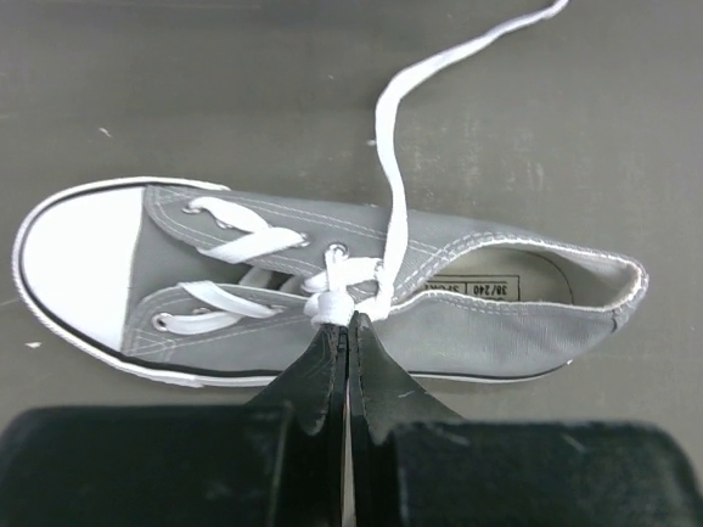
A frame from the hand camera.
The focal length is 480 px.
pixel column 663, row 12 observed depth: 26 centimetres
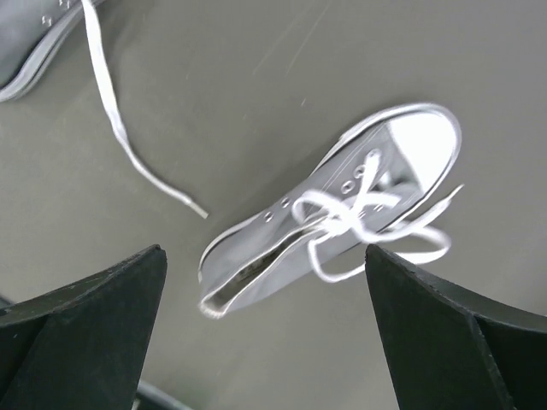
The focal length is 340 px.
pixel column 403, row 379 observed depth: 11 centimetres
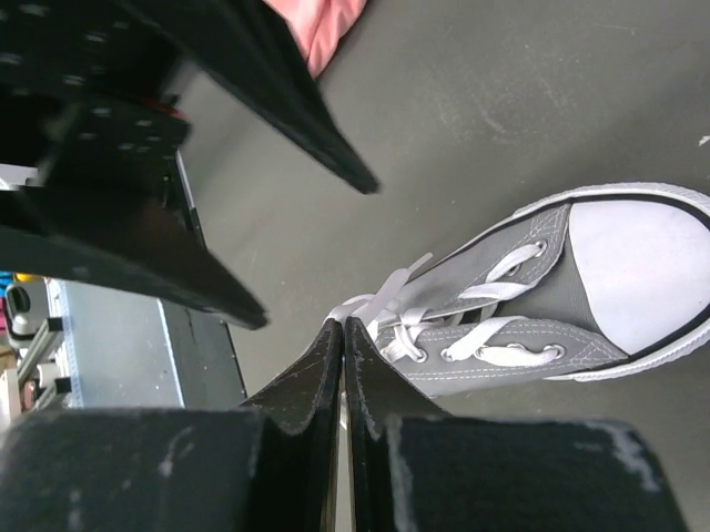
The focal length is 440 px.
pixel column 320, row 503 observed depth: 6 centimetres
